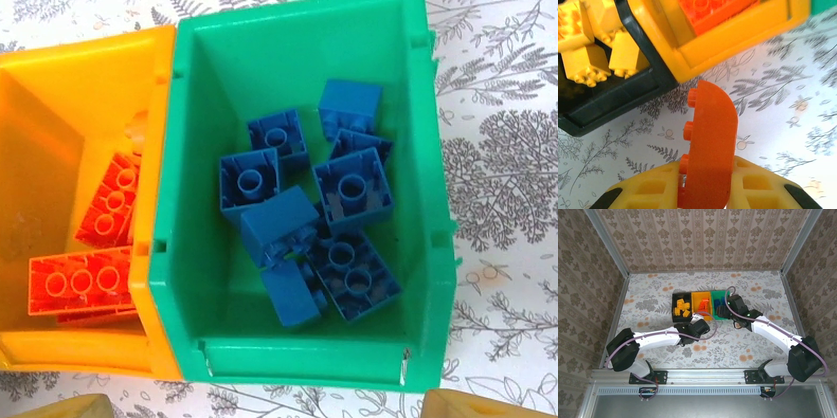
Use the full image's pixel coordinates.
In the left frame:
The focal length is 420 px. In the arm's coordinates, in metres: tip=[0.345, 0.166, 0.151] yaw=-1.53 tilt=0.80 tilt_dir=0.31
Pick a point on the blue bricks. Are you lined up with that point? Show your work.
Blue bricks: at (313, 222)
Where the gripper would land if lowered vertically: (333, 399)
Offset right in the image ≈ 0.002 m
Offset up in the image ≈ 0.078 m
Image right, in the arm's axes = (cos(yaw), sin(yaw)) = (cos(-1.53), sin(-1.53)) = (0.041, -0.999)
Image up, in the arm's axes = (-sin(yaw), cos(yaw)) = (0.999, 0.041)
Move = offset right × image right + offset up × image up = 0.002 × (0.041, -0.999) + 0.078 × (0.999, 0.041) = (0.078, 0.001) m
Goal = tip + move = (0.345, 0.166) + (0.078, 0.001) = (0.423, 0.167) m
Length of the move = √(0.078² + 0.001²) = 0.078 m
Lined up (within 0.02 m)? 0.078 ≥ 0.02, so no
